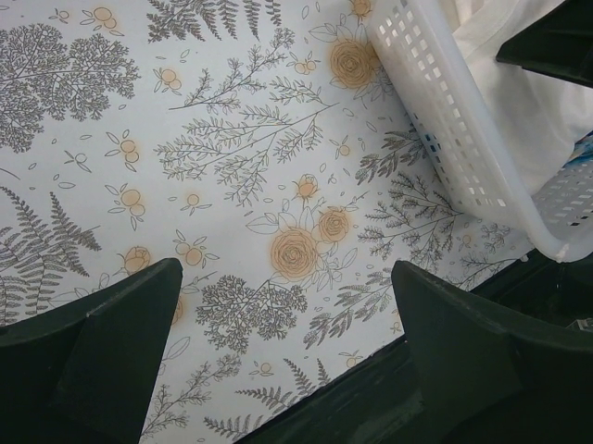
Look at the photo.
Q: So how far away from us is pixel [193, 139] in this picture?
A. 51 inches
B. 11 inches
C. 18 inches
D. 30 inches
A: B.
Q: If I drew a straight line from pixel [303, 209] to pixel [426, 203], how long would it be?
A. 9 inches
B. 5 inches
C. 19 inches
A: B.
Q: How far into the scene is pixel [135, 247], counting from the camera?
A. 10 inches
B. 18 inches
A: A.
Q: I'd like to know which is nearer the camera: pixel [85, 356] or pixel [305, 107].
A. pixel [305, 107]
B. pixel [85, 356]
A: B.
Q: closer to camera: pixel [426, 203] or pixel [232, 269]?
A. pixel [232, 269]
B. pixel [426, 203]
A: A.
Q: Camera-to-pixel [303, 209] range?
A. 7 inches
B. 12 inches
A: B.
